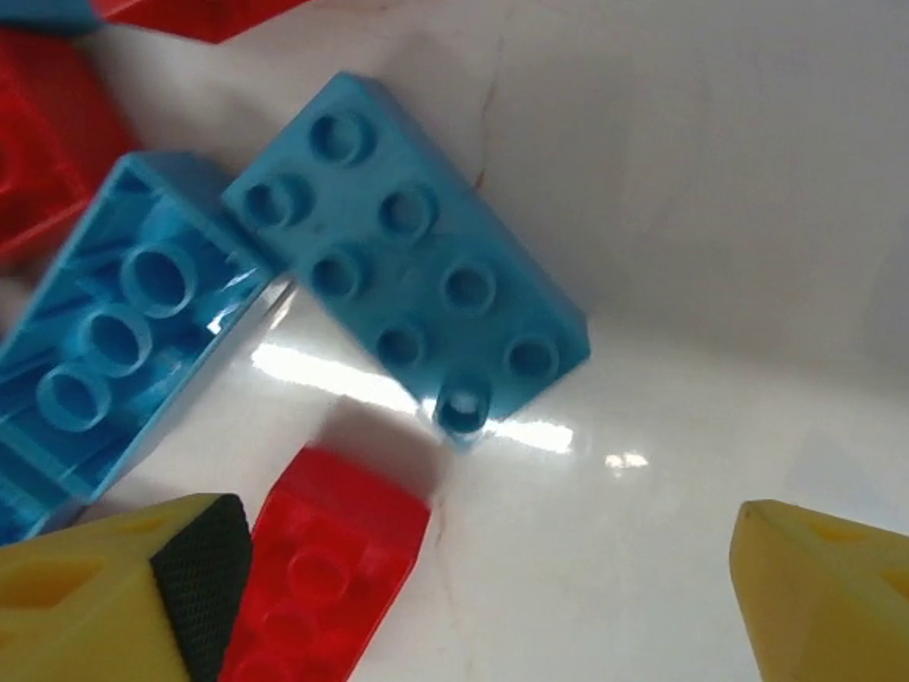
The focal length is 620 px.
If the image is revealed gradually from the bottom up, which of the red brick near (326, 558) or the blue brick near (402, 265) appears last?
the blue brick
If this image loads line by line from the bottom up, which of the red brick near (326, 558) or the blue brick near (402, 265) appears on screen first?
the red brick
